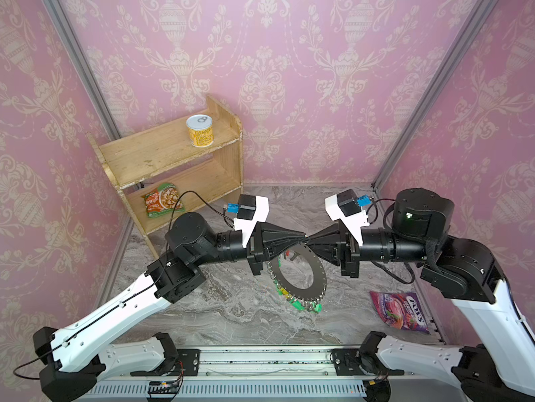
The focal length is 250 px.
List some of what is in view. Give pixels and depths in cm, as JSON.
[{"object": "yellow tin can", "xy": [200, 128], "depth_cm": 70.4}]
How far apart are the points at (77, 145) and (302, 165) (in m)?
0.907
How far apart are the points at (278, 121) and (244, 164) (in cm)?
25.9
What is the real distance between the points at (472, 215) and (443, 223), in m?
0.598
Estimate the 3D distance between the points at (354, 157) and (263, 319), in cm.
81.4
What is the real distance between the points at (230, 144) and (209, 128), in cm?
9.0
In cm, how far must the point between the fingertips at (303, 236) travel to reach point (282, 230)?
4.0
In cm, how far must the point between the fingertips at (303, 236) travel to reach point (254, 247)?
9.6
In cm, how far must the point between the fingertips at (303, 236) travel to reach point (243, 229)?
10.8
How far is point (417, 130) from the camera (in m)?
0.998
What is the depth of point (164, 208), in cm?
85.8
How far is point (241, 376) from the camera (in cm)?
72.7
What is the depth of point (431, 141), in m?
0.918
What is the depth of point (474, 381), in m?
0.427
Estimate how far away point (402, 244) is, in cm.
40.0
